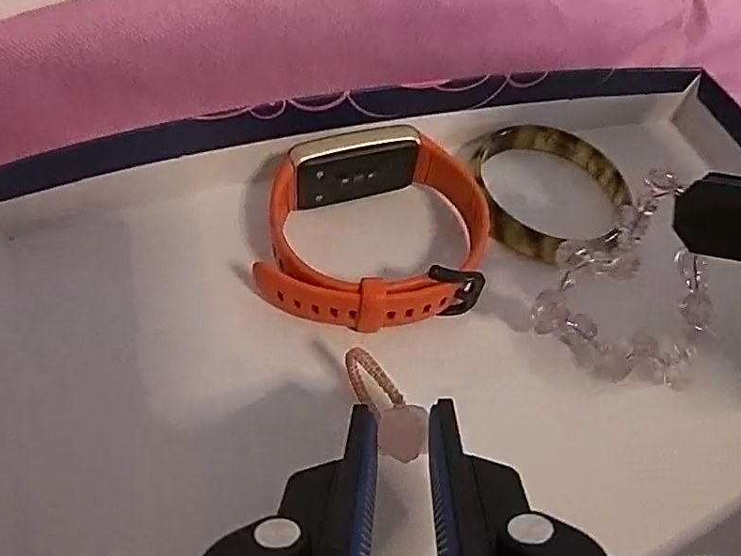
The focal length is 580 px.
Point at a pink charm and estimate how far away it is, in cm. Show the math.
Pixel: (405, 423)
Opposite edges: (402, 404), (402, 461)
Size in the image = 461 - 404 = 57 px
Actual size ≈ 1.5 cm
Distance from the camera = focal length × actual size / size in the image = 580 × 1.5 / 57 = 15.3 cm
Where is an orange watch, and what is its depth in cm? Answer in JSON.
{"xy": [338, 168], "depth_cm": 17.5}
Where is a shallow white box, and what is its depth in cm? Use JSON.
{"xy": [124, 406], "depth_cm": 13.9}
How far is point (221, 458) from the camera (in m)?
0.135
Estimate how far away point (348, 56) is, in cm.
23.7
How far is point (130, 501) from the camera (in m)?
0.125
